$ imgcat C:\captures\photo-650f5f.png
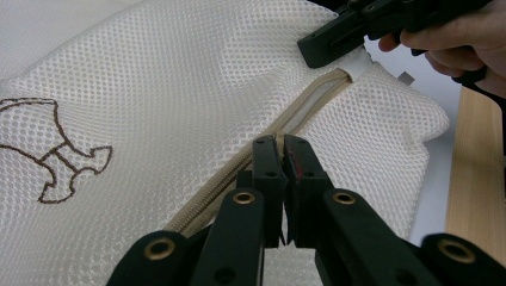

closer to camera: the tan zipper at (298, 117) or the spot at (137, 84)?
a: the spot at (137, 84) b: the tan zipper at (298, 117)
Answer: b
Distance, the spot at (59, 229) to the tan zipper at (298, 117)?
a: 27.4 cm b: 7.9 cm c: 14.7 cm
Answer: c
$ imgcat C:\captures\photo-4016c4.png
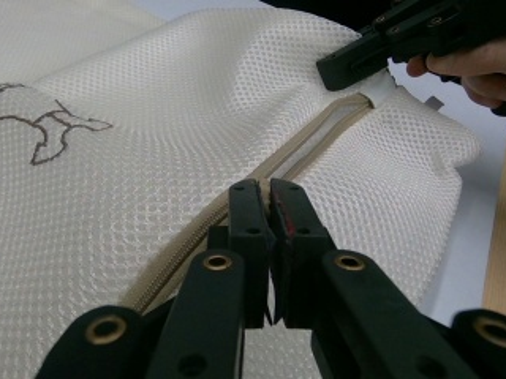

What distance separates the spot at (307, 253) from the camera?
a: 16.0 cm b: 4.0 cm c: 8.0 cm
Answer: c
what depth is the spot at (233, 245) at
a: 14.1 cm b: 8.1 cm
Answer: b
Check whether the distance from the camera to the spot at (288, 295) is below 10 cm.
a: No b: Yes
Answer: b
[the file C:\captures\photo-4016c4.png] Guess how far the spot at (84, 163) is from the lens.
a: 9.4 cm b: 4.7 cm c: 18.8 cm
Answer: c
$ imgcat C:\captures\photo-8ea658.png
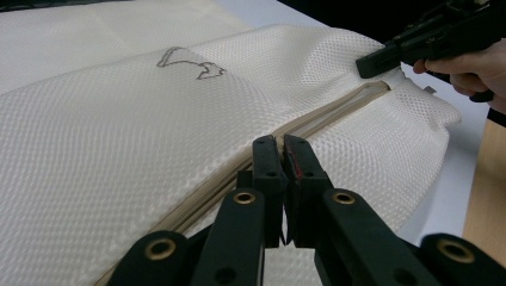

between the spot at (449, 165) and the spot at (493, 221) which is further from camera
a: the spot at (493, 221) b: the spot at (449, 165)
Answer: b
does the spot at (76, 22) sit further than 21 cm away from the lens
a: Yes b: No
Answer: a
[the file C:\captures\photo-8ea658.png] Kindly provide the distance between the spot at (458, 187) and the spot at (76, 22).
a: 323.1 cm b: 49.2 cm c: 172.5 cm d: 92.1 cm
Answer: b
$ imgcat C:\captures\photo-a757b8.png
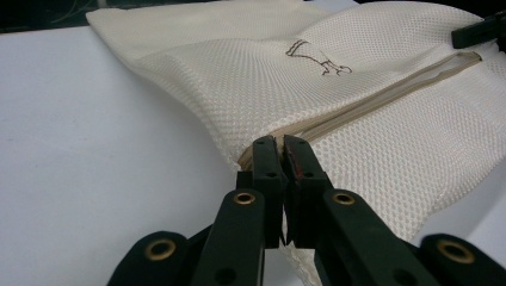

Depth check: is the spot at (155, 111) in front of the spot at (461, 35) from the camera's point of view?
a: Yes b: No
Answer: a
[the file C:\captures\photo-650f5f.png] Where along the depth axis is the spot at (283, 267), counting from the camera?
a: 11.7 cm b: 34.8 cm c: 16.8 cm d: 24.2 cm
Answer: a
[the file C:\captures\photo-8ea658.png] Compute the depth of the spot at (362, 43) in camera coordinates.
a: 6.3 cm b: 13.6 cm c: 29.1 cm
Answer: c
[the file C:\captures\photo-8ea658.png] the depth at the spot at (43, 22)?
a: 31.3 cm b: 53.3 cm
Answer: a
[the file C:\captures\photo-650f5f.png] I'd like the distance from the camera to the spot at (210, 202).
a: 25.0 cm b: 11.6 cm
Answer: b
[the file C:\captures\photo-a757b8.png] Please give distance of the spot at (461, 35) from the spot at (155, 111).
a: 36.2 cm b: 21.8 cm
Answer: a
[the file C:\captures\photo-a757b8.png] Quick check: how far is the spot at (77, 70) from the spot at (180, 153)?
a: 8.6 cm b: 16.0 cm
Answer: b
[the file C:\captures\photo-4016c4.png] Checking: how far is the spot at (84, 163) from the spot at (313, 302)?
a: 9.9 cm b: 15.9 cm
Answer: b
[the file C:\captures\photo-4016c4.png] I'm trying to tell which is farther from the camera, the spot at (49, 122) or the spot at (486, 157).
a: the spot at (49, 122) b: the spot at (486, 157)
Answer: b
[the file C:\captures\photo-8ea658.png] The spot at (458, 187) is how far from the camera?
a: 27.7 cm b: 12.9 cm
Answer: a
